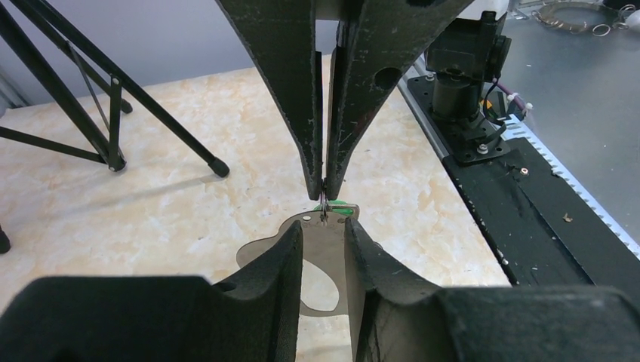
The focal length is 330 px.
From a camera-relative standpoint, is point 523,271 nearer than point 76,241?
Yes

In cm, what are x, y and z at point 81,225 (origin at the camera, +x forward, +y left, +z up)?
(40.1, 30.3, -5.6)

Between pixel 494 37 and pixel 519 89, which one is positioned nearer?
pixel 494 37

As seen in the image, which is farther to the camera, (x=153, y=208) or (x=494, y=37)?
(x=153, y=208)

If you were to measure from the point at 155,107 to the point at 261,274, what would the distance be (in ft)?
1.135

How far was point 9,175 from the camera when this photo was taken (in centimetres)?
48.0

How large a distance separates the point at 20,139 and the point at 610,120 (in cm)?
72.7

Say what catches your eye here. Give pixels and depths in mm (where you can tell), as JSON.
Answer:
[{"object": "black base rail", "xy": [528, 196], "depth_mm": 360}, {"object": "flat silver key", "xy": [321, 253]}, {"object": "green tag", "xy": [346, 211]}]

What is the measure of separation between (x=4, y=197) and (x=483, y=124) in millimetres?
670

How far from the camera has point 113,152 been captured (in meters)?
0.422

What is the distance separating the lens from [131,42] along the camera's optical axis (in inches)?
24.02

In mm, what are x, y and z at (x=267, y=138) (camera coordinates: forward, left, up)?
(480, 85, 63)

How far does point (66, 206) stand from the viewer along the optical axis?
427 millimetres

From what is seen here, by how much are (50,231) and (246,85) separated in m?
0.358

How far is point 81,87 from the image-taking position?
643 millimetres

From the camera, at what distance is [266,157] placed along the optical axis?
0.453 meters

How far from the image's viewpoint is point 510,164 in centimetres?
39.2

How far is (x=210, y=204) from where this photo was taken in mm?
404
